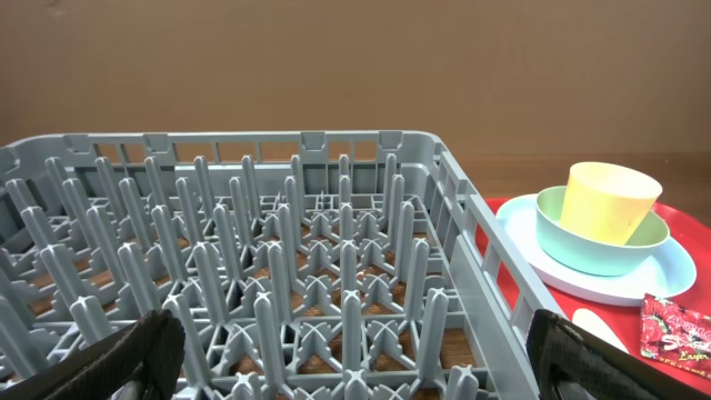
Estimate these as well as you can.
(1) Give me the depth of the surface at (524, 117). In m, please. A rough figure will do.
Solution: 0.60 metres.
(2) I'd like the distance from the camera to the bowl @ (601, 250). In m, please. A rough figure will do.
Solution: 0.33 metres.
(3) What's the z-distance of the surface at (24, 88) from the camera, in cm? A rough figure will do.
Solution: 54 centimetres.
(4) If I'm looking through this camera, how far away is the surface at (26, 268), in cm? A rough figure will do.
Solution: 35 centimetres.
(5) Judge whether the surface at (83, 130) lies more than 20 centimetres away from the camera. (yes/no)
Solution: Yes.
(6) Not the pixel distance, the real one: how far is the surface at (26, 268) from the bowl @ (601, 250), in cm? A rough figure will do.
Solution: 55 centimetres.
